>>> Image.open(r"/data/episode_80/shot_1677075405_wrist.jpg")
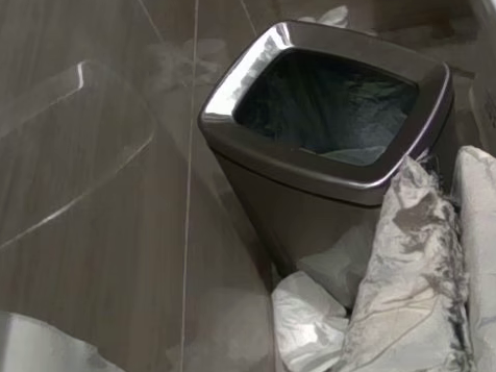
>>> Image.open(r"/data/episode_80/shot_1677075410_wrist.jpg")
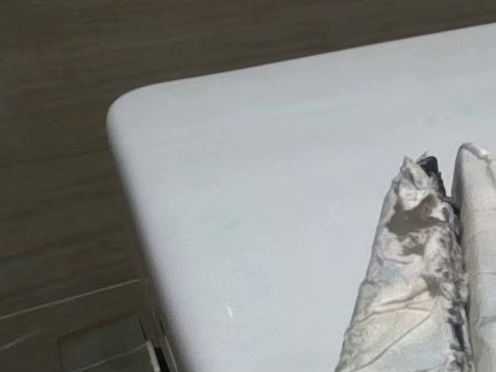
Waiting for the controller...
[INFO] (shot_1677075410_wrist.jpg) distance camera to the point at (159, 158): 237 mm
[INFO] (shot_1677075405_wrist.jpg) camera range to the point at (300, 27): 734 mm
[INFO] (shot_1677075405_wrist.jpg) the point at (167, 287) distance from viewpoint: 523 mm
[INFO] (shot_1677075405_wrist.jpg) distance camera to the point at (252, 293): 754 mm
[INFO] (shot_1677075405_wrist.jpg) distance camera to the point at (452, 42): 1082 mm
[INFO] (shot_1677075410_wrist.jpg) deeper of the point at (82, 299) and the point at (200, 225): the point at (82, 299)
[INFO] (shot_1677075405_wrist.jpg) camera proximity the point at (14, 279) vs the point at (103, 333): the point at (14, 279)
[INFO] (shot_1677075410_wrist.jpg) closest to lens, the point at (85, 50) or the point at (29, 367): the point at (85, 50)
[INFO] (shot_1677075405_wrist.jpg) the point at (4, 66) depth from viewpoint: 390 mm
